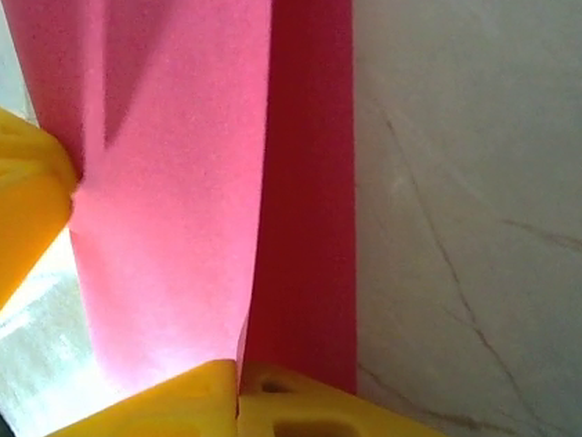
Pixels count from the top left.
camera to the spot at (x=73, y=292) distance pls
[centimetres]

16.6cm

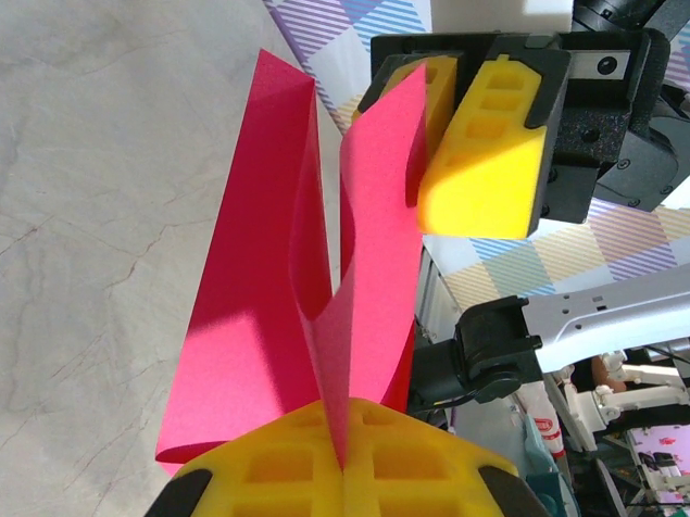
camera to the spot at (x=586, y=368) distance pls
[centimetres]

131.0cm

